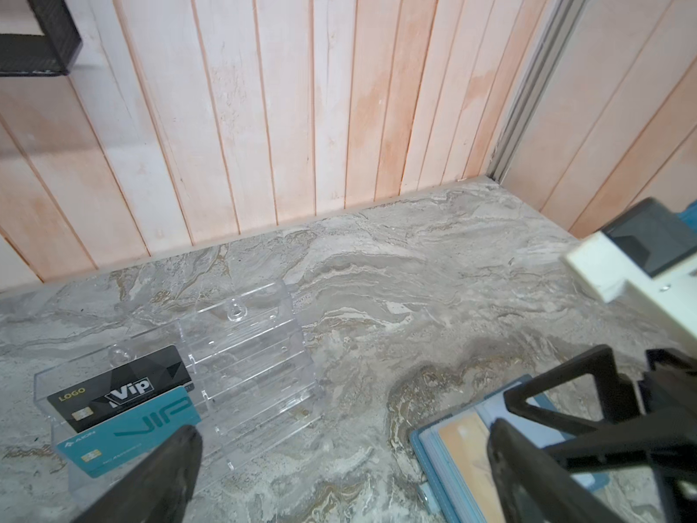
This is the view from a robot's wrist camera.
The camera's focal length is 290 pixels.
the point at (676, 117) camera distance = 49 centimeters
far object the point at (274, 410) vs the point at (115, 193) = the point at (115, 193)
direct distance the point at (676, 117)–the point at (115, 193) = 86 centimeters
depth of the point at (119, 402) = 23 centimeters
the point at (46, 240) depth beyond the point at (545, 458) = 31 centimeters
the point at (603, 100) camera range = 56 centimeters
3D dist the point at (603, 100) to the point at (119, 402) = 82 centimeters
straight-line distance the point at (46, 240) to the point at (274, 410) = 38 centimeters
